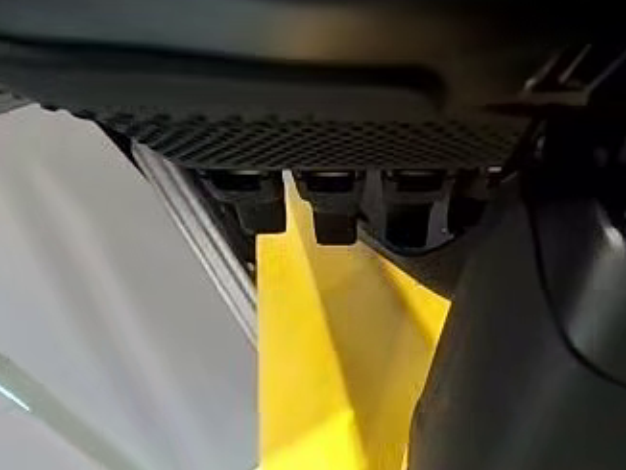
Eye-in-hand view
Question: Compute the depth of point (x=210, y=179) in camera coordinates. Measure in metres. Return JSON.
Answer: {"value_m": 0.130}

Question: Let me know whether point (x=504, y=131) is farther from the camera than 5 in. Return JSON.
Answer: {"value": false}

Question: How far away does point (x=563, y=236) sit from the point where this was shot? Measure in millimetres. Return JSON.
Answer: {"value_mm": 64}

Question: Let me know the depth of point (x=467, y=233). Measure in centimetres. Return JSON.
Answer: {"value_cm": 11.8}

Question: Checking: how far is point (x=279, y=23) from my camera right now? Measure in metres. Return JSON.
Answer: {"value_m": 0.057}

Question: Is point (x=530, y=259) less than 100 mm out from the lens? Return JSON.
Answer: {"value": true}

